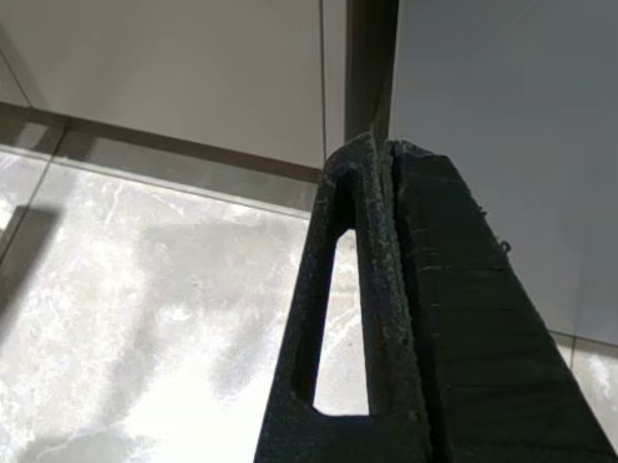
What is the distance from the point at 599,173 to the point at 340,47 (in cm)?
23.0

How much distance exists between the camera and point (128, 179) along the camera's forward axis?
90.6 cm

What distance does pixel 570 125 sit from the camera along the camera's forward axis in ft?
1.71

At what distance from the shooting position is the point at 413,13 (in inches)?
18.81

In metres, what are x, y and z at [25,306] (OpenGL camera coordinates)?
(-0.301, -0.079, -0.862)

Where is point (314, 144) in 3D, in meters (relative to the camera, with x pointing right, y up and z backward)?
(0.005, 0.086, -0.794)

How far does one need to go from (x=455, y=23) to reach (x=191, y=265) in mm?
477

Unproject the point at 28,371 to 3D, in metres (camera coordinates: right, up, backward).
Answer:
(-0.288, -0.143, -0.836)

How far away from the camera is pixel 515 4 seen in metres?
0.44

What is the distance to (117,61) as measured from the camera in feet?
2.45

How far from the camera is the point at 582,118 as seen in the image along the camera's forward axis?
51.1cm

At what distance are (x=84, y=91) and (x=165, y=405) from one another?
326 mm

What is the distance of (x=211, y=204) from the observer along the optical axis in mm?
890

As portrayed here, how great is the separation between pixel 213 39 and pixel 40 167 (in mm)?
338

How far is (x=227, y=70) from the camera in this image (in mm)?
717

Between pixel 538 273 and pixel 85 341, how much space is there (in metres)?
0.46

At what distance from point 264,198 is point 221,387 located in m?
0.21

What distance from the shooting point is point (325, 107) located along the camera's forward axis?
0.73 metres
